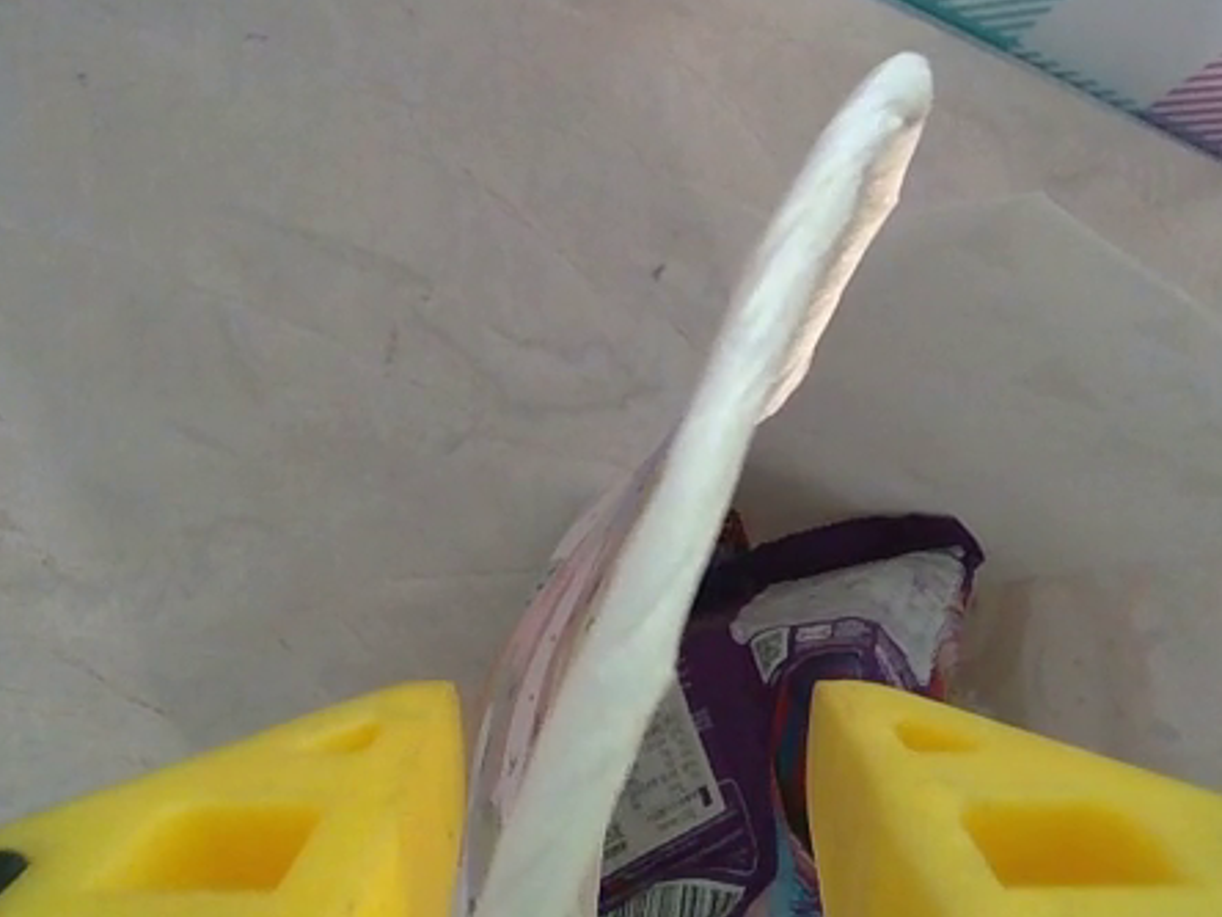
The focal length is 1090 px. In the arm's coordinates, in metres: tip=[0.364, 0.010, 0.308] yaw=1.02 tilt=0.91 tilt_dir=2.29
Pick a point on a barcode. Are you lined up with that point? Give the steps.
Barcode: at (683, 912)
Where the gripper would land if lowered straight down: (312, 778)
Gap right in the image ≈ 0.067 m
Gap up in the image ≈ -0.029 m
Image right, in the arm's axes = (cos(yaw), sin(yaw)) = (cos(1.02), sin(1.02)) = (0.523, 0.852)
Image up, in the arm's axes = (-sin(yaw), cos(yaw)) = (-0.852, 0.523)
Move = gap right * image right + gap up * image up = 0.067 * (0.523, 0.852) + (-0.029) * (-0.852, 0.523) = (0.060, 0.042) m
New position = tip + move = (0.364, 0.010) + (0.060, 0.042) = (0.424, 0.052) m
Length of the move = sqrt(0.060^2 + 0.042^2) = 0.073 m
Lined up (within 0.02 m)? 0.073 >= 0.02, so no
